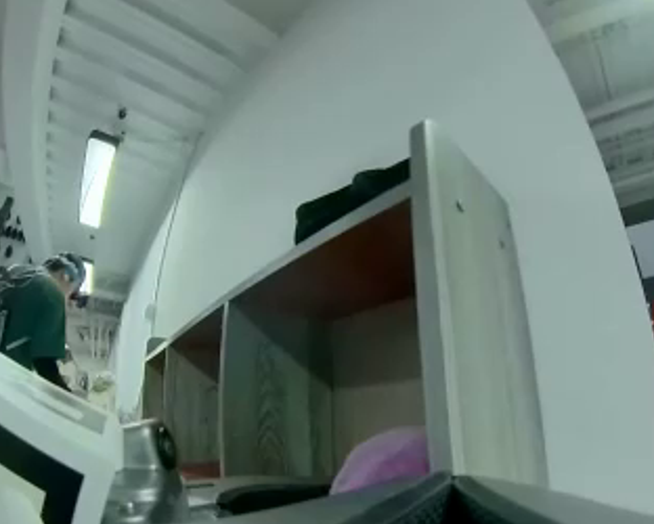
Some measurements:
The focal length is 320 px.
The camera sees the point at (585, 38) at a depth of 1163 millimetres.
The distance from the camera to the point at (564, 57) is 1305 millimetres.
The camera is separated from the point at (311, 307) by 363 millimetres.
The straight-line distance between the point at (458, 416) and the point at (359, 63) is 707 millimetres.
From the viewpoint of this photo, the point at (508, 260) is 214 millimetres away.
